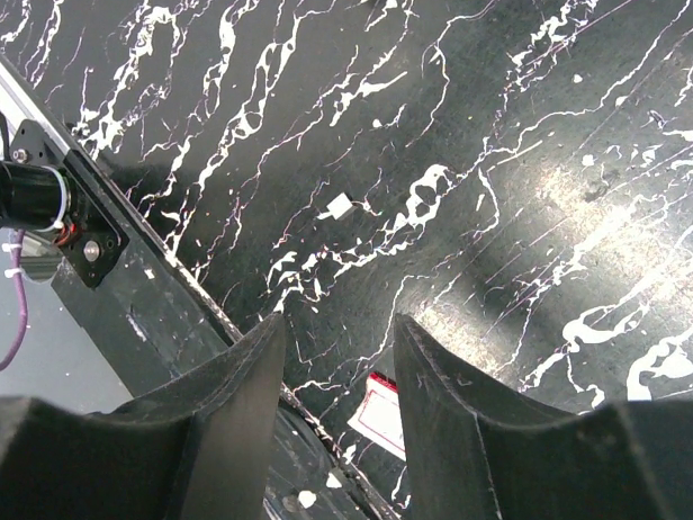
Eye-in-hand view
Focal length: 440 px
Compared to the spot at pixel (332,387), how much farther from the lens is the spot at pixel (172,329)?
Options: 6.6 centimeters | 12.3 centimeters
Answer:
6.6 centimeters
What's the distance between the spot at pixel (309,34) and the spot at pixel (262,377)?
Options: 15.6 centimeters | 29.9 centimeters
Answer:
29.9 centimeters
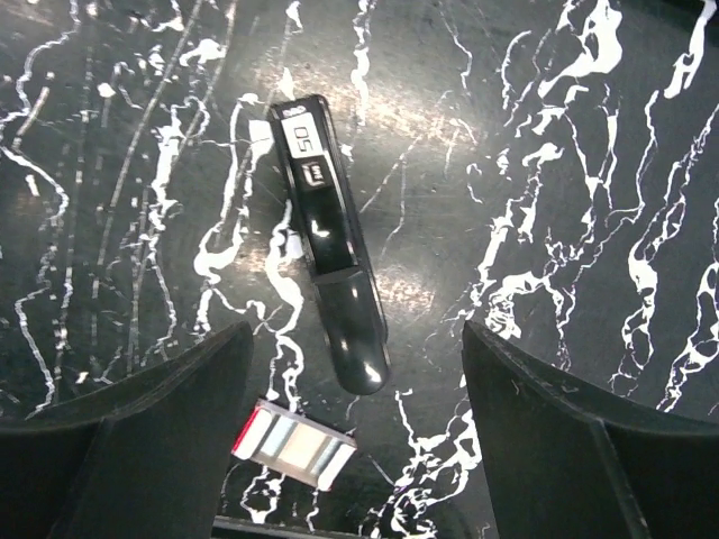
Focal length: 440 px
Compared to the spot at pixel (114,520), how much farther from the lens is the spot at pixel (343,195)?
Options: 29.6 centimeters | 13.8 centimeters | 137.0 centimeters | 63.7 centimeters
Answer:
13.8 centimeters
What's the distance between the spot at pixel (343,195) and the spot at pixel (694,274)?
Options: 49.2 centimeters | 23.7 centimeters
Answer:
23.7 centimeters
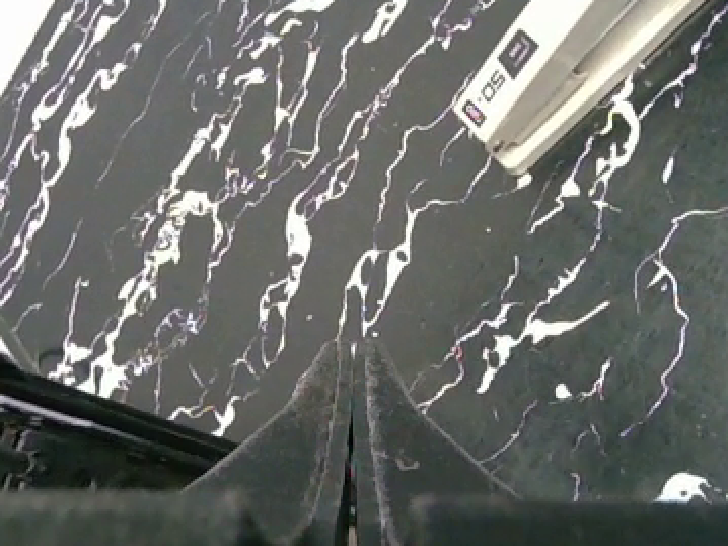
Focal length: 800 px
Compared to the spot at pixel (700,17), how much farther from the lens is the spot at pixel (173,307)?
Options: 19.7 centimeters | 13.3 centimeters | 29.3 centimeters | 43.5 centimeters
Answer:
13.3 centimeters
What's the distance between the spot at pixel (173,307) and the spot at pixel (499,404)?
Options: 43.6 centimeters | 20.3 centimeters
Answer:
20.3 centimeters
